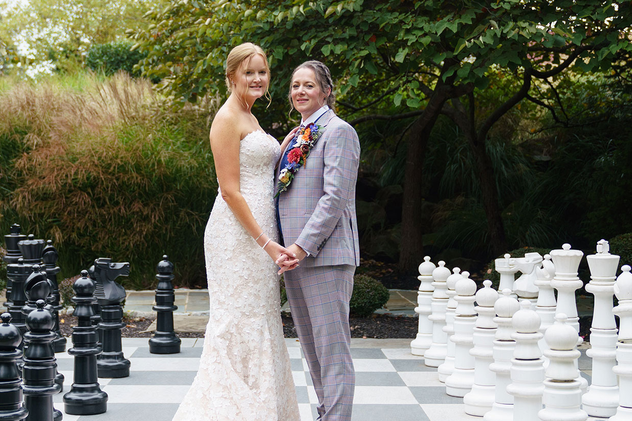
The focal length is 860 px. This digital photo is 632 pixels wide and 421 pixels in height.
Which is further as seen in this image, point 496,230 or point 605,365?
point 496,230

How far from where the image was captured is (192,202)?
9.54 meters

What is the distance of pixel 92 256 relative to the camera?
9329 mm

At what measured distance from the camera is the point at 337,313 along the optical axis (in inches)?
145

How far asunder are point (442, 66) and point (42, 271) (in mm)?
4056

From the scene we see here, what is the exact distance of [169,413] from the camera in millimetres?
4469

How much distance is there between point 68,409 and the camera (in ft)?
14.4

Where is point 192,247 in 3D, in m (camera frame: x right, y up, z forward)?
(-1.39, -0.41, 9.63)

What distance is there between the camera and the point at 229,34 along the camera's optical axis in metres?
7.42

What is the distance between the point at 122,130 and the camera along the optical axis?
9.46m

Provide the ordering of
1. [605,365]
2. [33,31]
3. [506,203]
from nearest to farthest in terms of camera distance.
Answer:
[605,365]
[506,203]
[33,31]

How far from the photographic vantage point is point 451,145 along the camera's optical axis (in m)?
12.1

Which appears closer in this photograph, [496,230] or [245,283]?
[245,283]

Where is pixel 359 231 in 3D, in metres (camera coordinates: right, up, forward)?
(0.63, -0.30, 12.66)

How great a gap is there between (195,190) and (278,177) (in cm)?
585

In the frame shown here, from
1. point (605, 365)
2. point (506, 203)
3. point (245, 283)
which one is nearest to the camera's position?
point (245, 283)

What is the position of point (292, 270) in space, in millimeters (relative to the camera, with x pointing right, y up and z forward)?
(-103, -256, 3744)

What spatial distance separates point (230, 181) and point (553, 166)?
329 inches

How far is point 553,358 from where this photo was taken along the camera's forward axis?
335 centimetres

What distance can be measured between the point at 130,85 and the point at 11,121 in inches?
62.6

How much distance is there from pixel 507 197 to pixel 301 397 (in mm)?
7281

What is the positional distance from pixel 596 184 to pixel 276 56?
508cm

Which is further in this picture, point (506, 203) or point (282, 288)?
point (506, 203)
